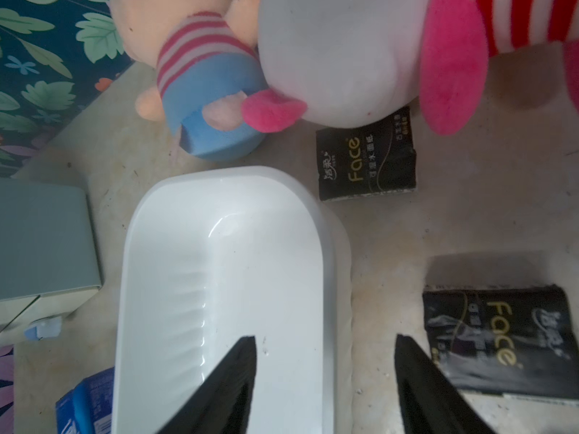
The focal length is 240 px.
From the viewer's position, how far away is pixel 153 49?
182 millimetres

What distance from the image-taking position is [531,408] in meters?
0.12

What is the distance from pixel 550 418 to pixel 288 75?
209 mm

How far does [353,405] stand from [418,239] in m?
0.11

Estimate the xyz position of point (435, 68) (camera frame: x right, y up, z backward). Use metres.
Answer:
(0.061, 0.058, -0.094)

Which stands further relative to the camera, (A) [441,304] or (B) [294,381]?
(B) [294,381]

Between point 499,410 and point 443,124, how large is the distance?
0.14 metres

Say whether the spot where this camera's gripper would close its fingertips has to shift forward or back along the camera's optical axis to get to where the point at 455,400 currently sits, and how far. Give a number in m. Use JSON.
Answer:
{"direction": "back", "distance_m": 0.036}

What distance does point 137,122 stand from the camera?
1.039 feet

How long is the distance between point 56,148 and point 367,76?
1.695ft

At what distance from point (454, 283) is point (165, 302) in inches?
8.15

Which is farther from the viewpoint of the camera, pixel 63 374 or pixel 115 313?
pixel 63 374

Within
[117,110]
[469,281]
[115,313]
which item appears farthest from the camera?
[117,110]

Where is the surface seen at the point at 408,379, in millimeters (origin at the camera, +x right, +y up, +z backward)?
(40, -50, -77)

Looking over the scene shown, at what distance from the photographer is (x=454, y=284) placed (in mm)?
135

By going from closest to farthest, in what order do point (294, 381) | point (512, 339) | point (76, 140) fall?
point (512, 339) → point (294, 381) → point (76, 140)

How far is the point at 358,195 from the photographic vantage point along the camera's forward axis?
15.1cm

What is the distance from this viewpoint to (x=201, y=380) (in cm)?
22.2

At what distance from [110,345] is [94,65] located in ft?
1.10

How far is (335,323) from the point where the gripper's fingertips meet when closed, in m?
0.02

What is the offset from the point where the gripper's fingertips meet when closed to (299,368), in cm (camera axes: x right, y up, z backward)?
(-0.3, -5.5, -8.6)

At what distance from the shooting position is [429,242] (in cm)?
14.3

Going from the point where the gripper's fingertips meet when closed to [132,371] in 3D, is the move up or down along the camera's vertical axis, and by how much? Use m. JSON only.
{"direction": "down", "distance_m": 0.050}

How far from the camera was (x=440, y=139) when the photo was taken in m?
0.14

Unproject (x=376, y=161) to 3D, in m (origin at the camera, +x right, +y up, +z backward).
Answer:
(0.053, 0.031, -0.142)

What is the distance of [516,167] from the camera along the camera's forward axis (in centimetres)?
12.3

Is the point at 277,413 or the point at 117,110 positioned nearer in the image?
the point at 277,413
